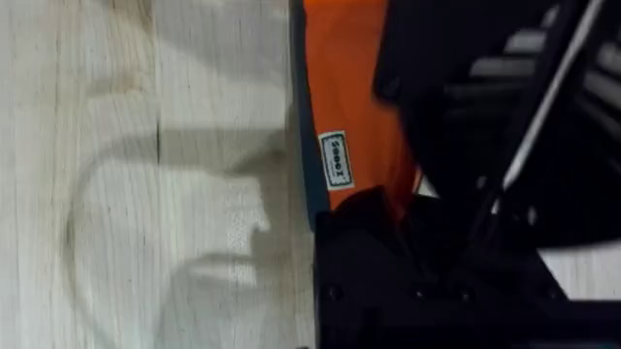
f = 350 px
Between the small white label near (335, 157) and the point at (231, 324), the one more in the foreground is the small white label near (335, 157).
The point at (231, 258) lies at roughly 26 cm from the camera.
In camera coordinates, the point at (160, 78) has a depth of 25 cm.
